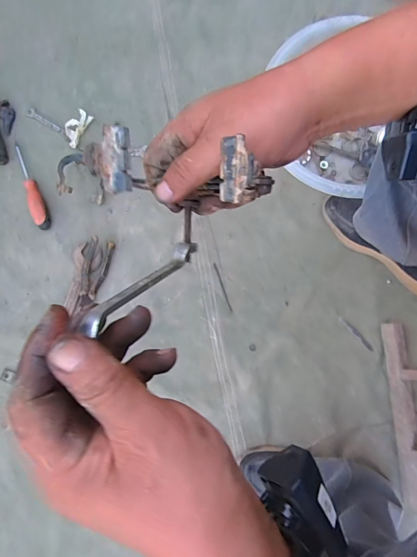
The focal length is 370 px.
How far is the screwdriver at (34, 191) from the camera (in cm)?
76.3
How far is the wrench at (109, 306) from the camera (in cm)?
23.1
